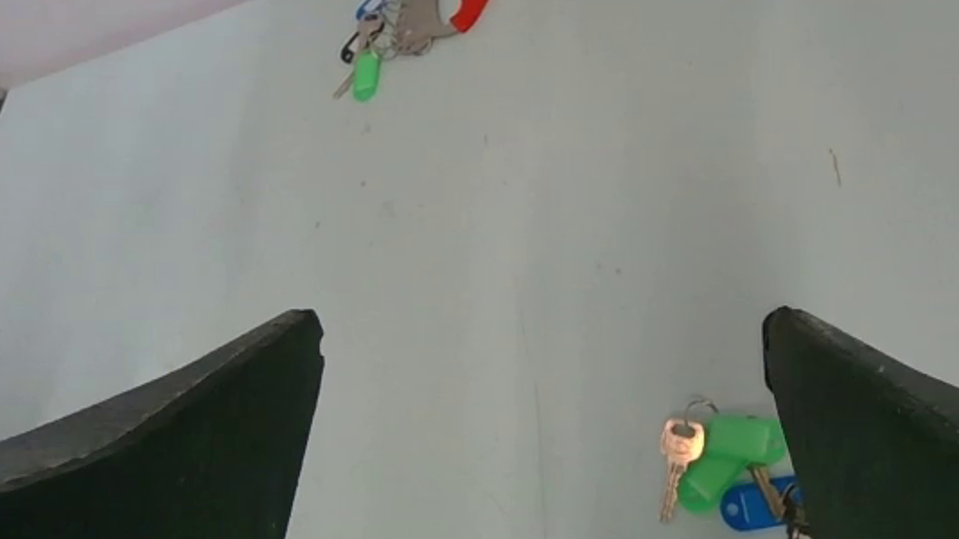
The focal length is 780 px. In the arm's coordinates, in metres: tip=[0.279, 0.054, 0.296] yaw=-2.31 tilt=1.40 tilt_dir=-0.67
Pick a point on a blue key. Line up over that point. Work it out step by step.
Blue key: at (744, 507)
Spot straight below the gripper: (786, 526)
Offset right in the image ≈ -0.019 m
Offset up in the image ≈ 0.010 m
Image right, in the arm's axes = (cos(yaw), sin(yaw)) = (cos(-2.31), sin(-2.31)) = (-0.674, -0.739)
Image up, in the arm's axes = (-sin(yaw), cos(yaw)) = (0.739, -0.674)
Move = offset right × image right + offset up × image up = -0.019 × (-0.674, -0.739) + 0.010 × (0.739, -0.674) = (0.020, 0.007) m
Goal = tip + move = (0.279, 0.054) + (0.020, 0.007) = (0.299, 0.061) m
Distance to move = √(0.020² + 0.007²) = 0.021 m
Already lined up (within 0.02 m)? 0.021 ≥ 0.02, so no
